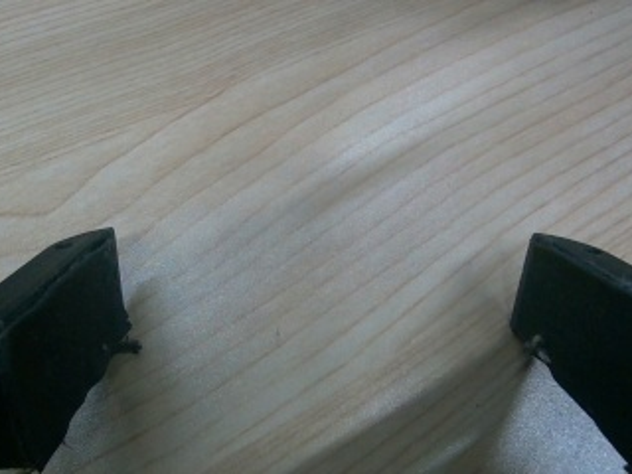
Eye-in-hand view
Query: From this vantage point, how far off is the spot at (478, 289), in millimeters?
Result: 107mm from the camera.
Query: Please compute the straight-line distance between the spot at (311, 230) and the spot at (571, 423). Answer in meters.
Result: Looks like 0.071m.
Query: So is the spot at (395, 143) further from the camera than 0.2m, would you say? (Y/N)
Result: N
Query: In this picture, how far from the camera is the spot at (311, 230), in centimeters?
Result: About 11.0cm from the camera.
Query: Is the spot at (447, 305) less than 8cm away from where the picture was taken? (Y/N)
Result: N
